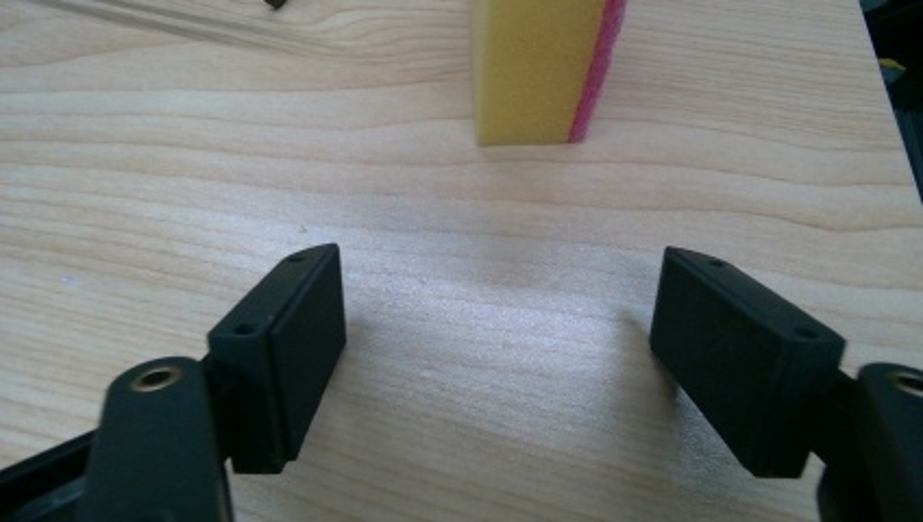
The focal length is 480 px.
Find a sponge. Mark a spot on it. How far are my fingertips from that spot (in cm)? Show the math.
Where the fingertips would meet: pixel (498, 288), depth ≈ 11.2 cm
Sponge: pixel (543, 40), depth ≈ 10.1 cm
Ahead = object depth - fingertip depth = 10.1 - 11.2 = -1.1 cm
Right of the fingertips ≈ 0.9 cm
Down from the fingertips ≈ -5.4 cm
Total distance = sqrt(ahead^2 + right^2 + down^2) = sqrt((-1.1)^2 + 0.9^2 + (-5.4)^2) = 5.6 cm
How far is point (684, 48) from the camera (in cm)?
15.3
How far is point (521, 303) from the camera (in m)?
0.112
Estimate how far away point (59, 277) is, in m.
0.113
